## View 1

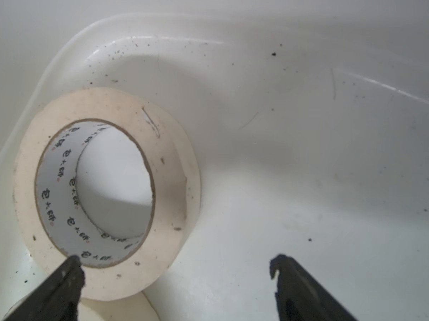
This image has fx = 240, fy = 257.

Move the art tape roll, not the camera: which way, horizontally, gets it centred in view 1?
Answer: right
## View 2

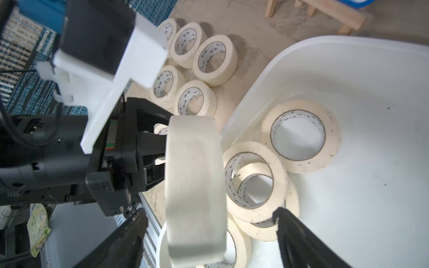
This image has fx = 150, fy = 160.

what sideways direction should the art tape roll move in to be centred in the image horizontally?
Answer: left
